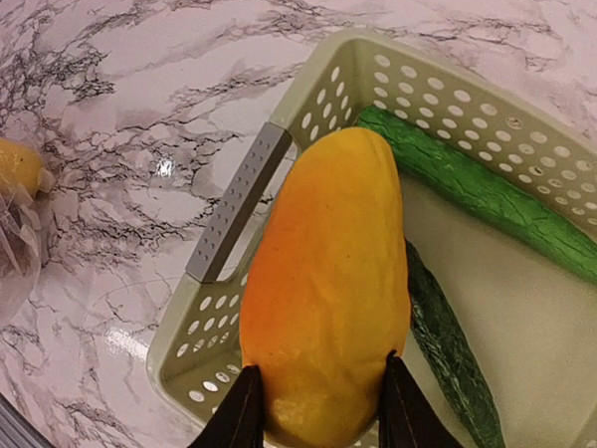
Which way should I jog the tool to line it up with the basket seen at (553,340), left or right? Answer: The basket seen at (553,340)? right.
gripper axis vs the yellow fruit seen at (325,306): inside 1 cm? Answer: No
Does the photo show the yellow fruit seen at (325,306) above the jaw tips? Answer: Yes.
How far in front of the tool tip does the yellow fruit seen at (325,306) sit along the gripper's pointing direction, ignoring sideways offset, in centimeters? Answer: Something like 0.6 cm.
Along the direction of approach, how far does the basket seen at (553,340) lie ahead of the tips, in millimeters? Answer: 61 mm.
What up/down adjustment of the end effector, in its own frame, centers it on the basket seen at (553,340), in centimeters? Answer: Go 7.5 cm down.
